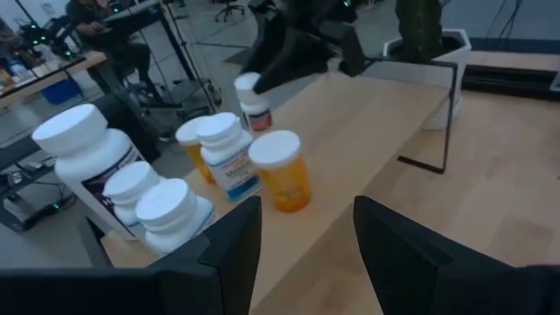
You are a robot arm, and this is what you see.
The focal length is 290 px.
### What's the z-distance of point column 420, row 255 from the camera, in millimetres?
Roughly 63 mm from the viewpoint.

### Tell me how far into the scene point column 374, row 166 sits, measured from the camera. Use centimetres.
The camera is 28.6 cm from point column 374, row 166.

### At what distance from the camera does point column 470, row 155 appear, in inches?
About 17.6 in.

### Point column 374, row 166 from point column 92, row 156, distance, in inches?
Straight line: 10.1 in.

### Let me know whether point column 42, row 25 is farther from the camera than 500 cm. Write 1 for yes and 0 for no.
0

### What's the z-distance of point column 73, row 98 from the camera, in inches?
Roughly 124.3 in.

